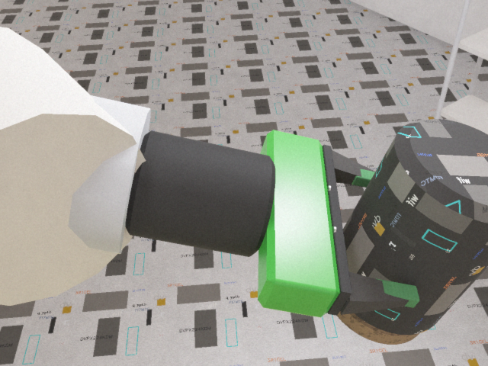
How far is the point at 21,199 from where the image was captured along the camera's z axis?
0.240m

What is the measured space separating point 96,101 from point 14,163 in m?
0.067

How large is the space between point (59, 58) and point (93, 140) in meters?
2.530

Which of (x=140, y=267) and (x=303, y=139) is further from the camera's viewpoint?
(x=140, y=267)

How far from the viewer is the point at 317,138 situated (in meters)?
2.020

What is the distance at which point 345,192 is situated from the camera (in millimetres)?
1786

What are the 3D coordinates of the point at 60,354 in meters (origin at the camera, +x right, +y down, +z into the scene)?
(-0.472, 0.441, 1.357)

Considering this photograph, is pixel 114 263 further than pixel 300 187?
Yes

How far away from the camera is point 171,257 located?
1592 mm

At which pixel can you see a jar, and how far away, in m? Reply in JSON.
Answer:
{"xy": [422, 226], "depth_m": 0.270}

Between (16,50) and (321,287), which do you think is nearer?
(321,287)

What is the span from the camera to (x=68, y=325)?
142.0 cm

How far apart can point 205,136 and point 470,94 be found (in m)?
0.959

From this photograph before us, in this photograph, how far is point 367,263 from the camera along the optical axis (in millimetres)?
307

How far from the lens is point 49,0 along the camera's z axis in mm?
3109

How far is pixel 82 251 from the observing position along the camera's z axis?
11.02 inches

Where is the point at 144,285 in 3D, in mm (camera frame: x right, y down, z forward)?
(-286, 295, 1515)

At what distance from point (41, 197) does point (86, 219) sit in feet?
0.087
